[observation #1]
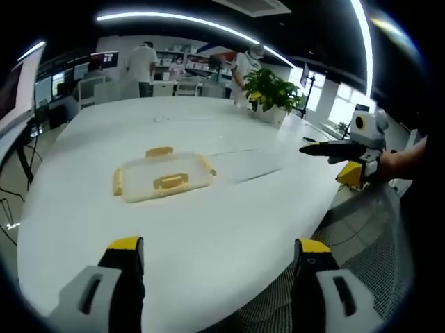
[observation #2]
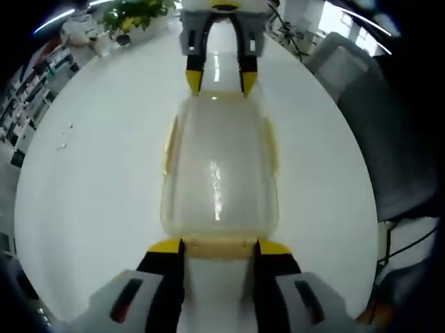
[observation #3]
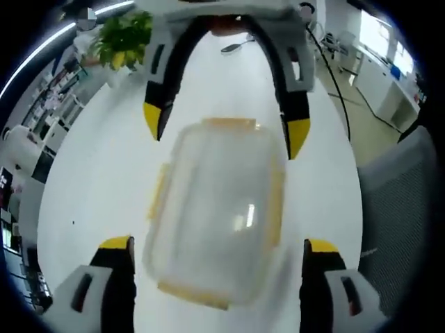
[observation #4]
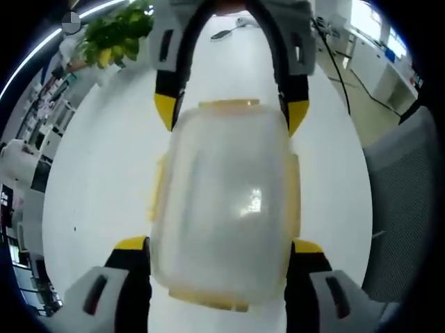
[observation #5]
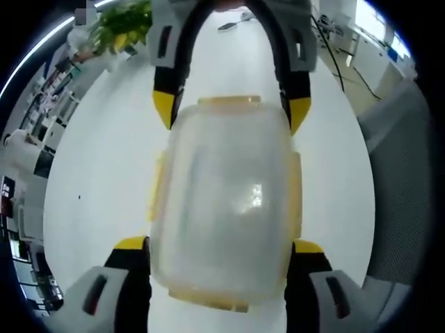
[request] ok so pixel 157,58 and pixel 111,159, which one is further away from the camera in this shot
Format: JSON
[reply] {"estimate": "pixel 111,159"}
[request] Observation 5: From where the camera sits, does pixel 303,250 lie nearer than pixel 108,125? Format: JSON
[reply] {"estimate": true}
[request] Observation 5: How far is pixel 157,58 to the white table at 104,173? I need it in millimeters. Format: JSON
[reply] {"estimate_mm": 261}
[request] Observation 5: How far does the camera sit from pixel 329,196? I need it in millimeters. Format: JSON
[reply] {"estimate_mm": 148}
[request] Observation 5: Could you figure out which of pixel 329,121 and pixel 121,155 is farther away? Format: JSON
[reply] {"estimate": "pixel 121,155"}
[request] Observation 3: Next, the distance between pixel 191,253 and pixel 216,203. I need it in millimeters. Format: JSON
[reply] {"estimate_mm": 74}
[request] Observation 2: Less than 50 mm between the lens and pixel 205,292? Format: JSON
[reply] {"estimate": false}
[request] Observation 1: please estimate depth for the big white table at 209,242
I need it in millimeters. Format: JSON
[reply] {"estimate_mm": 187}
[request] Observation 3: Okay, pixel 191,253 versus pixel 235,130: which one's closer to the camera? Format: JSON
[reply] {"estimate": "pixel 191,253"}
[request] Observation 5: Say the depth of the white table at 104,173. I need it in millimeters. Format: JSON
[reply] {"estimate_mm": 230}
